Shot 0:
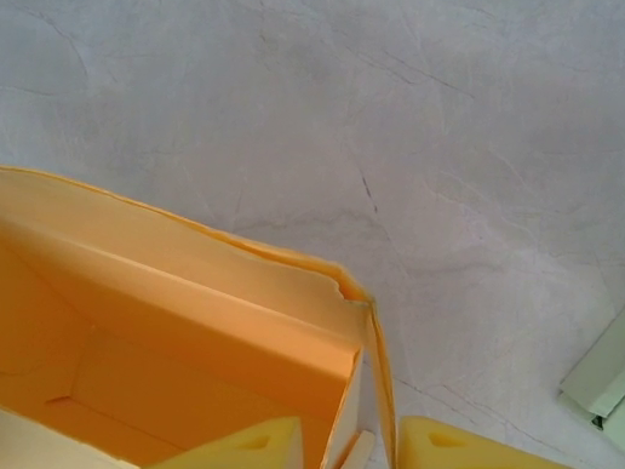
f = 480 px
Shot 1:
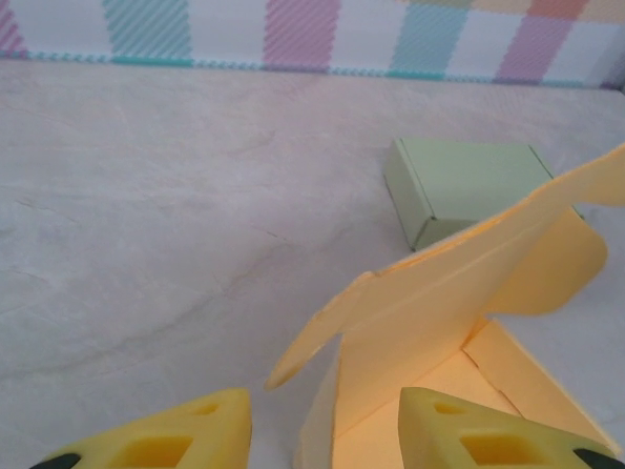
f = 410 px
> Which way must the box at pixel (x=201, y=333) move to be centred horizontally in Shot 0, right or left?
right
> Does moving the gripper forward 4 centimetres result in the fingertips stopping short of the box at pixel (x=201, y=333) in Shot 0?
yes
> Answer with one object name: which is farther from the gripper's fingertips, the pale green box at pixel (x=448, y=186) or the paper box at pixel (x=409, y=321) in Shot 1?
the pale green box
